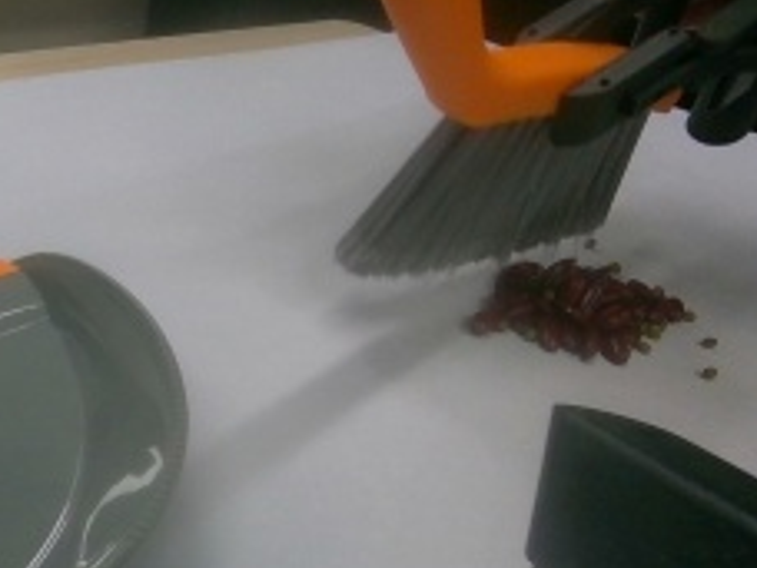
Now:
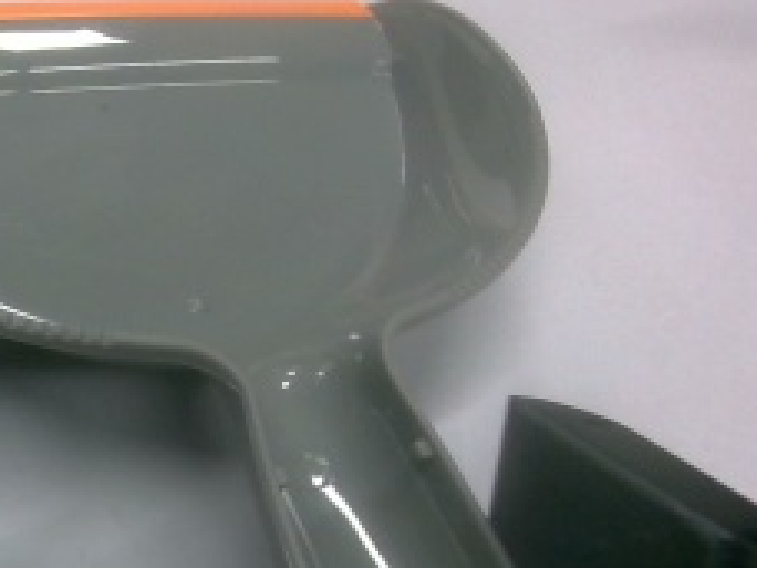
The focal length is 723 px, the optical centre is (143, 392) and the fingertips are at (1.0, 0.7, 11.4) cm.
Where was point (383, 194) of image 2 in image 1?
[68, 440]
